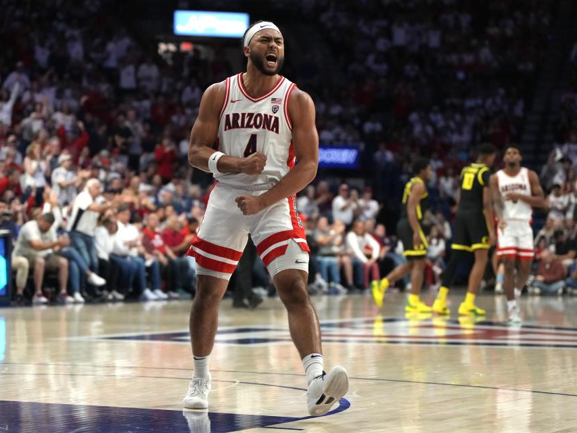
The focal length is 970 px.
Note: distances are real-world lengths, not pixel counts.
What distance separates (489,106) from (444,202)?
5916 mm

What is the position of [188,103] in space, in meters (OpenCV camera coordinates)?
(-2.45, -2.76, 23.68)

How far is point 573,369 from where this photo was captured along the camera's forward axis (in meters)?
6.62

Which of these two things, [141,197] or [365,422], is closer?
[365,422]

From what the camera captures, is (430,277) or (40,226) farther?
(430,277)

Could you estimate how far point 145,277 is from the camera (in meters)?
15.6

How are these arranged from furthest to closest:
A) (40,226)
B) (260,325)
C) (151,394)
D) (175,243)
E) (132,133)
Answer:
1. (132,133)
2. (175,243)
3. (40,226)
4. (260,325)
5. (151,394)

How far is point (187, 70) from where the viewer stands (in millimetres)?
25363

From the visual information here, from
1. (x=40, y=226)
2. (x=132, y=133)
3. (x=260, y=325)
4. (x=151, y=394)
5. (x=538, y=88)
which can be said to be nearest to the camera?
(x=151, y=394)

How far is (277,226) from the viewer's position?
16.6 feet

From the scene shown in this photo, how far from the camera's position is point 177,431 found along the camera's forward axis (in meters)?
4.28

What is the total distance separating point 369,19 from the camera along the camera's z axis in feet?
96.1

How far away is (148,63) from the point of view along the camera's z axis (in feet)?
77.0

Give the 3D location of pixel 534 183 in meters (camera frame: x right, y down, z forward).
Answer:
(2.86, -0.38, 11.30)

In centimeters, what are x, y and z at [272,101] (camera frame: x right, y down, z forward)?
(-9, -61, 514)

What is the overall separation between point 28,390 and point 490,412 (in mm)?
2601

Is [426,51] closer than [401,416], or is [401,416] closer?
[401,416]

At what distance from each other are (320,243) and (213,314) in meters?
13.0

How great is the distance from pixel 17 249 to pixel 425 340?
7.23 meters

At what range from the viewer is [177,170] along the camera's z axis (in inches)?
787

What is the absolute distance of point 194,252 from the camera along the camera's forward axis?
5209 mm

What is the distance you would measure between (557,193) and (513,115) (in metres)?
6.82

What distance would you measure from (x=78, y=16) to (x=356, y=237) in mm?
10152
